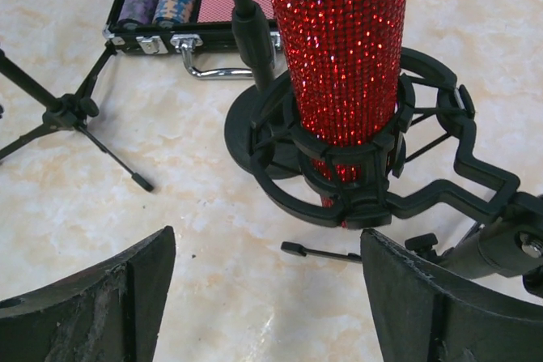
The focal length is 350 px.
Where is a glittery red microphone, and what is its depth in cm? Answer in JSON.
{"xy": [341, 25], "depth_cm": 9.4}
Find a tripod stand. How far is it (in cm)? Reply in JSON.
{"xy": [68, 110], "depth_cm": 35.3}
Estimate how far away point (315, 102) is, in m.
0.122
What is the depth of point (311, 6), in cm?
9.2
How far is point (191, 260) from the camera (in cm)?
32.2
